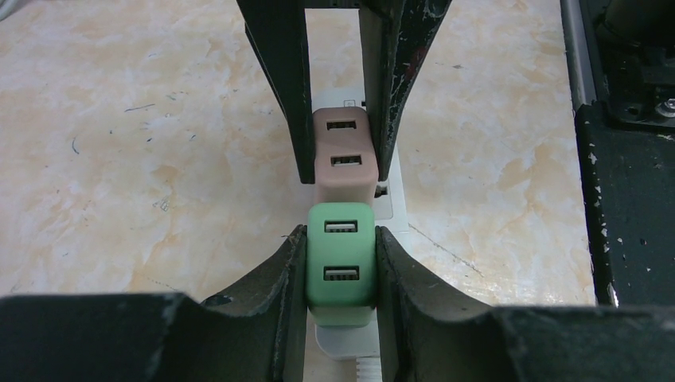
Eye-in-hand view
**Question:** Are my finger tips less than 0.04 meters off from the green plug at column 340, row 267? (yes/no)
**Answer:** yes

